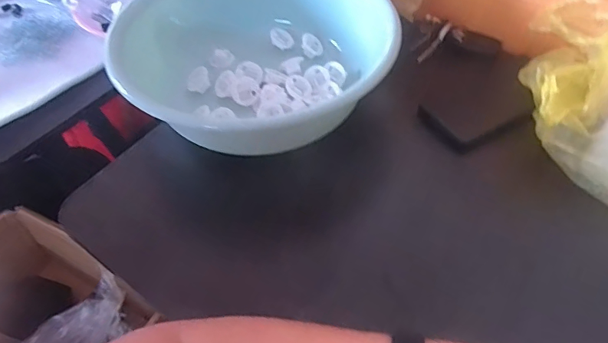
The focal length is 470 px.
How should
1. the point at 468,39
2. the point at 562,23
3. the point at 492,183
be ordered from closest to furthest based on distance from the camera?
the point at 492,183, the point at 562,23, the point at 468,39

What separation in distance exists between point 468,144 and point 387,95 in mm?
110

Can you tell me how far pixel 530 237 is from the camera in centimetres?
43.4

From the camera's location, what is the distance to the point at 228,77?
553 millimetres

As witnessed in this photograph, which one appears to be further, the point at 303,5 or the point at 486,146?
the point at 303,5

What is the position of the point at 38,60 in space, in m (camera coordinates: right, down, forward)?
(-0.346, -0.146, 0.614)

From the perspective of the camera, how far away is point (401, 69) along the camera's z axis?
0.578 meters

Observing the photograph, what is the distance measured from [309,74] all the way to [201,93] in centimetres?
13.1

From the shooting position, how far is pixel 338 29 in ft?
1.846

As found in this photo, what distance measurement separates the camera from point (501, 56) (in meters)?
0.592

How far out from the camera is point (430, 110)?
21.24 inches

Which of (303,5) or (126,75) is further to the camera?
(303,5)

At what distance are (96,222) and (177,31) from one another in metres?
0.243

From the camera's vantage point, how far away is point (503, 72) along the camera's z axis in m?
0.570

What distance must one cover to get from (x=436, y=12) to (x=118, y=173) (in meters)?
0.452

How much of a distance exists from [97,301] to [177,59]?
323mm

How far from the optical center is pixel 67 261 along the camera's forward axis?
2.576 feet

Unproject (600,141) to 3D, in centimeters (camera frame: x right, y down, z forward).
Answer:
(27.0, -2.8, 42.9)

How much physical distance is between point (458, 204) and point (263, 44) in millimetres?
324

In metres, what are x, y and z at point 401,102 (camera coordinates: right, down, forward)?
(0.113, -0.081, 0.548)

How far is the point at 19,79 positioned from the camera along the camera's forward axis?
0.595 metres

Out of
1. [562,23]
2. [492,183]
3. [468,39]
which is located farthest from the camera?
[468,39]

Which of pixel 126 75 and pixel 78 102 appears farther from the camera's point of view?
pixel 78 102
